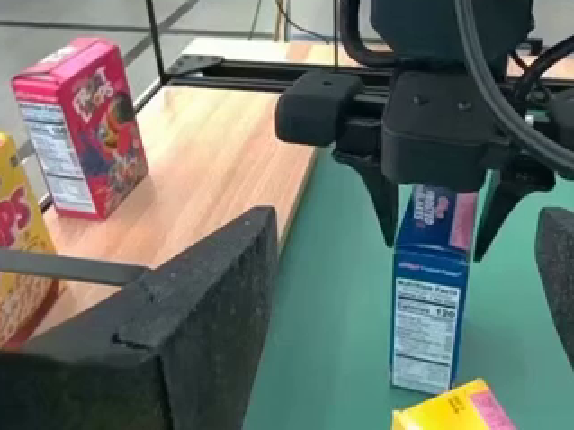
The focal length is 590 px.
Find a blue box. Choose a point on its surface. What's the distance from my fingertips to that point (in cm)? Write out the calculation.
Where the fingertips would meet: pixel (410, 231), depth ≈ 11.0 cm
Blue box: pixel (432, 241), depth ≈ 32.0 cm
Forward = object depth - fingertip depth = 32.0 - 11.0 = 21.0 cm
Right of the fingertips ≈ 3.2 cm
Down from the fingertips ≈ 4.3 cm
Total distance = √(forward² + right² + down²) = √(21.0² + 3.2² + 4.3²) = 21.7 cm
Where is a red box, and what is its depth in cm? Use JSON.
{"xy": [72, 94], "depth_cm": 40.8}
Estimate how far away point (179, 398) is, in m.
0.063
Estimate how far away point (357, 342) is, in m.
0.408
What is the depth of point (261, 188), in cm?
49.4
